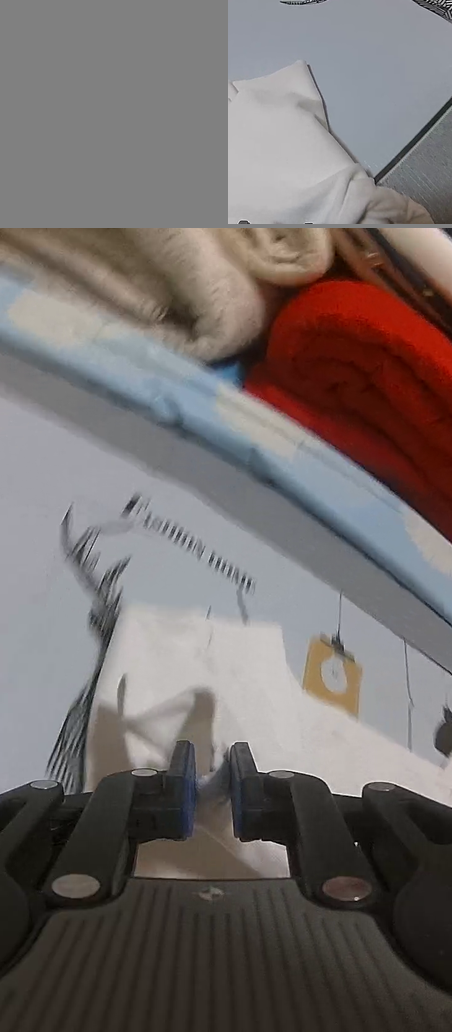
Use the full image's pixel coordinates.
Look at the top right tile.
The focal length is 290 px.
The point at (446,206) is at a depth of 0.183 m.
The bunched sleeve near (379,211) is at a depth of 0.157 m.
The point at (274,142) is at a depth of 0.217 m.
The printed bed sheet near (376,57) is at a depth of 0.249 m.
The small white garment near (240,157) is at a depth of 0.226 m.
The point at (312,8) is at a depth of 0.297 m.
